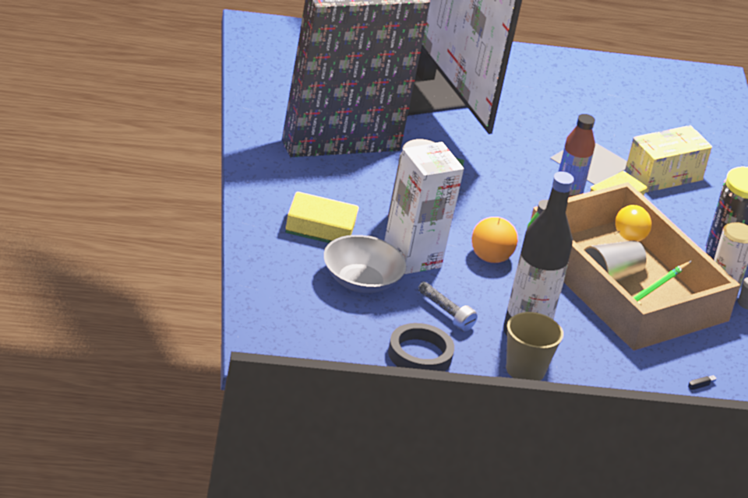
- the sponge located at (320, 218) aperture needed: 0.07 m
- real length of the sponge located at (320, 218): 0.11 m
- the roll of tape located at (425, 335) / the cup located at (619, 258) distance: 0.37 m
